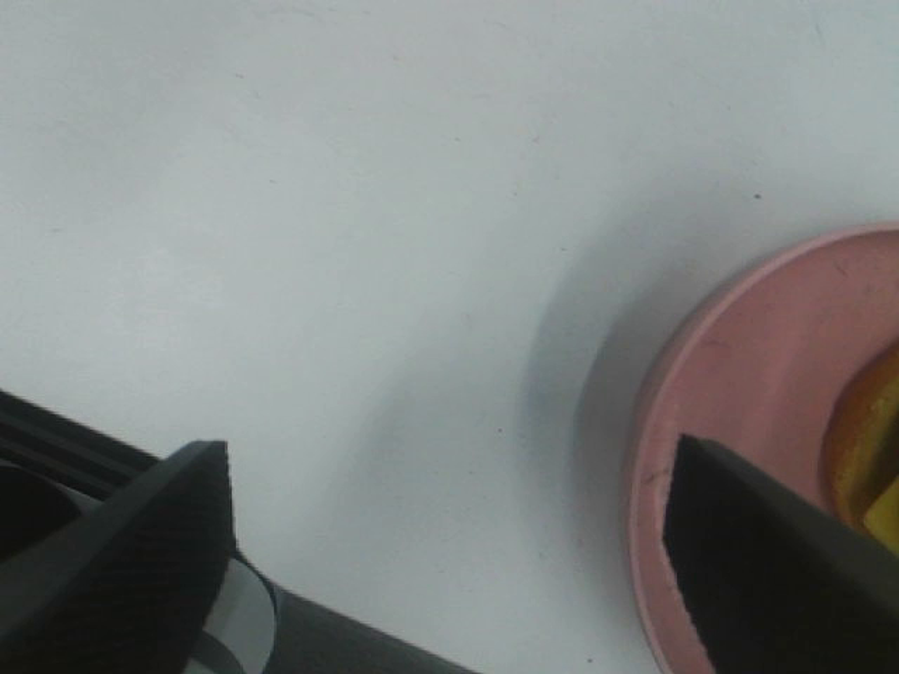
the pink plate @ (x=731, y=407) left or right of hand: Right.
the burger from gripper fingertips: 194 mm.
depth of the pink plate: 271 mm.
